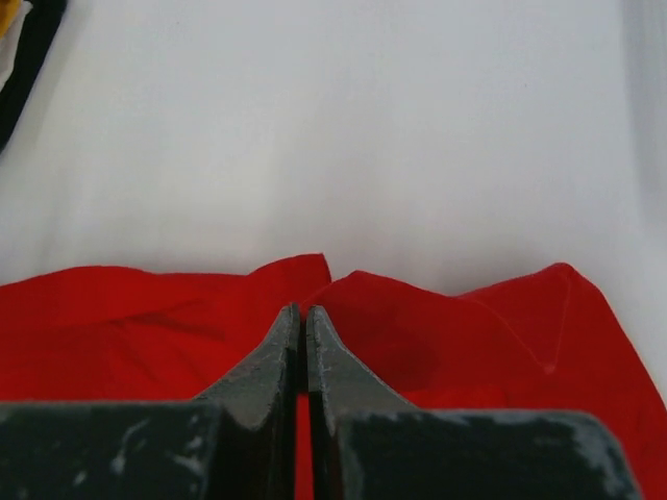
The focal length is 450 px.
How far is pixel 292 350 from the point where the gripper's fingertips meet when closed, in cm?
4.4

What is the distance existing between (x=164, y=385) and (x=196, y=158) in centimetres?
20.8

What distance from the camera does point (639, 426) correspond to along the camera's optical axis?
286 millimetres

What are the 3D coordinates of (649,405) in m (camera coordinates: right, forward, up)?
(0.199, 0.288, -0.098)

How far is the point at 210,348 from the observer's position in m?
0.37

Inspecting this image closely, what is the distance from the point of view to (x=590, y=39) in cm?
37.1

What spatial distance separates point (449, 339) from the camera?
0.26m

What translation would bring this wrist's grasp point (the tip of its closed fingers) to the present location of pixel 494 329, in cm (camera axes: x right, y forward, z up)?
(10.1, 11.1, -2.4)

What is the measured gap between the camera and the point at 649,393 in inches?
11.39

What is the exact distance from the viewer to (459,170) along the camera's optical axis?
0.36 metres

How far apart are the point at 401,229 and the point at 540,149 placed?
12.4 cm

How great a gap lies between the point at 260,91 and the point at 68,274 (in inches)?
9.53

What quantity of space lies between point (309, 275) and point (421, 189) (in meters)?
0.12

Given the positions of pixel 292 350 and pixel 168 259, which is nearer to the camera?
pixel 292 350

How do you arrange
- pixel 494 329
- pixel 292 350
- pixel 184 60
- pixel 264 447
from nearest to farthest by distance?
pixel 264 447
pixel 292 350
pixel 494 329
pixel 184 60

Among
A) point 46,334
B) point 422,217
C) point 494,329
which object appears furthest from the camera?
point 46,334

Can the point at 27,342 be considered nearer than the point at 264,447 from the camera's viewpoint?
No

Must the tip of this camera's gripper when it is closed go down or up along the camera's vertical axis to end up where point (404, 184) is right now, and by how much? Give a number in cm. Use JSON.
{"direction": "up", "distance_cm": 7.5}

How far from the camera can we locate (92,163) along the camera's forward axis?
45.2 centimetres

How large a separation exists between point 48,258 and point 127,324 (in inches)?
4.80

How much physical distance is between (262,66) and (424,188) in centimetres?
20.6

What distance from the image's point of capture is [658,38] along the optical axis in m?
0.36

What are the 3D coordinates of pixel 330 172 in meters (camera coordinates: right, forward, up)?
(-0.003, 0.389, 0.067)

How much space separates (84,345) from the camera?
39.5 centimetres

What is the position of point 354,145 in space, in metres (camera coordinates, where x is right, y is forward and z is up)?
(0.018, 0.391, 0.090)

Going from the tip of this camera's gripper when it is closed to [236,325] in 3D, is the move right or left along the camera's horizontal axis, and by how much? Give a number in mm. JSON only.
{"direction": "left", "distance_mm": 70}

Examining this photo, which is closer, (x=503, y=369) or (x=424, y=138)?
(x=503, y=369)
